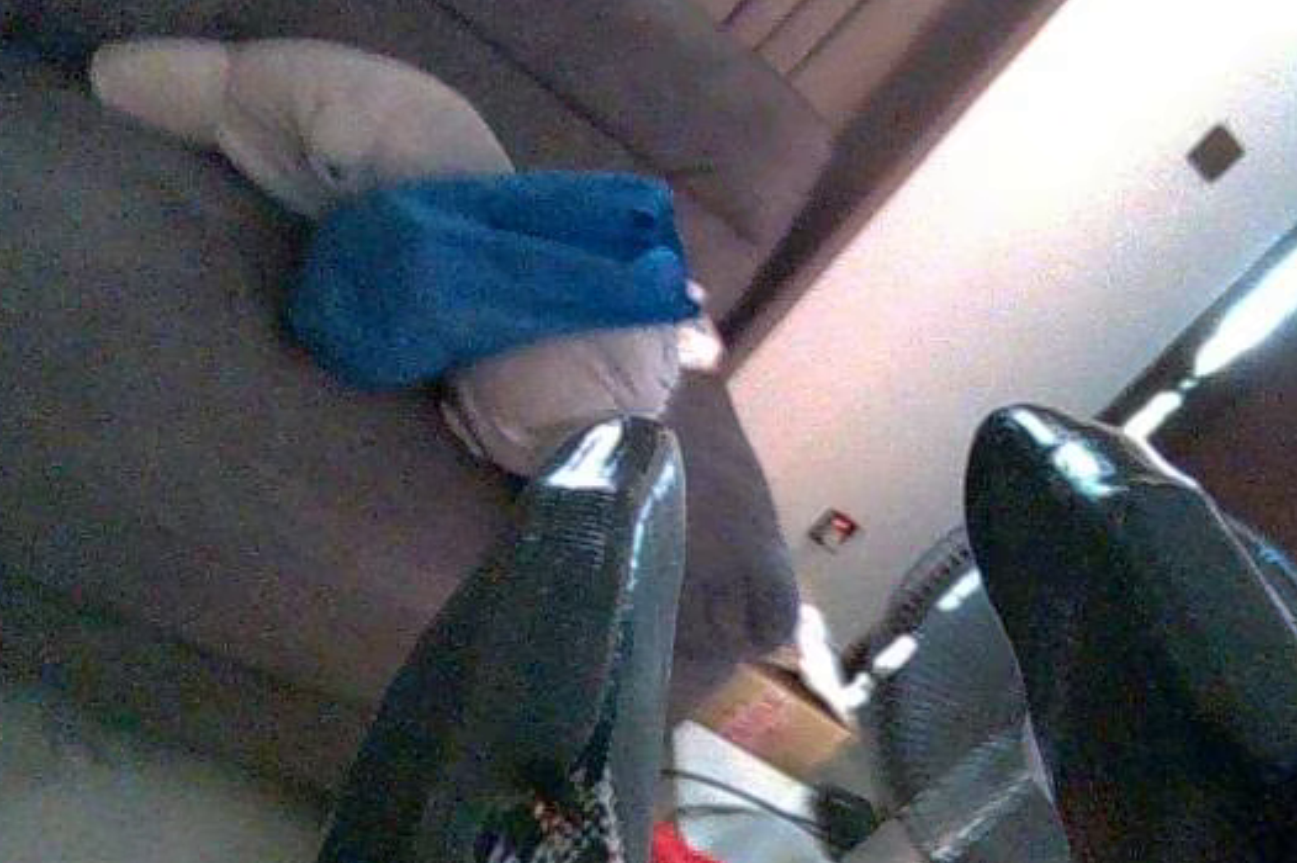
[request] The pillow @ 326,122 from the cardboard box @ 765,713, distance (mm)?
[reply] roughly 778 millimeters
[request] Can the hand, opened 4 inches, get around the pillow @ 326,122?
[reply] no
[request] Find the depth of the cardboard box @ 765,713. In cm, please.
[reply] roughly 111.4 centimeters
